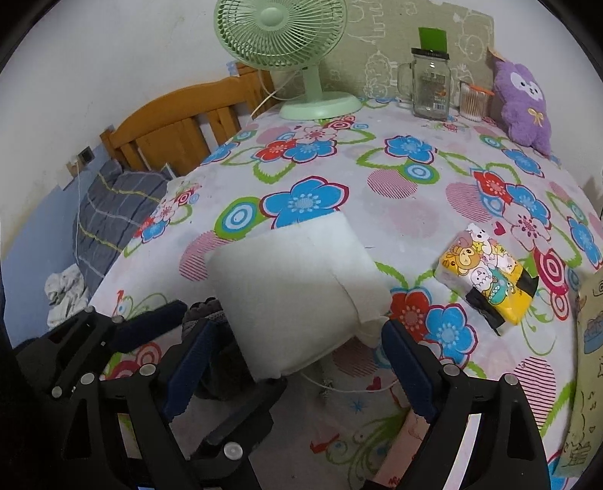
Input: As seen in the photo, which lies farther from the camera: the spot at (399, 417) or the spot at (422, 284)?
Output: spot at (422, 284)
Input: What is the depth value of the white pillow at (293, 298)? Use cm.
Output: 11.1
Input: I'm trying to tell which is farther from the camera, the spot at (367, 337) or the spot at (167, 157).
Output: spot at (167, 157)
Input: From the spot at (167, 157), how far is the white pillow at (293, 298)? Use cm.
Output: 93.7
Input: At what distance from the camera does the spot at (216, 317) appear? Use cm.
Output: 11.8
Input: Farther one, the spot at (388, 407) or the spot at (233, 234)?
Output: spot at (233, 234)
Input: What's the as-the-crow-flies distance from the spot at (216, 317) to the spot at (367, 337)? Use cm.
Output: 8.3
